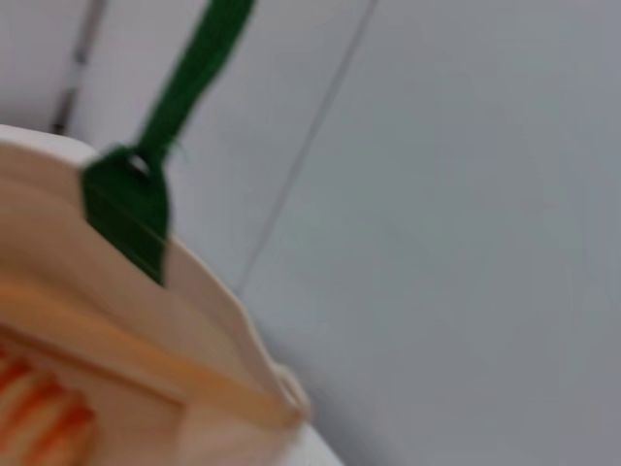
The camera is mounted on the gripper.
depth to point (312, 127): 499 millimetres
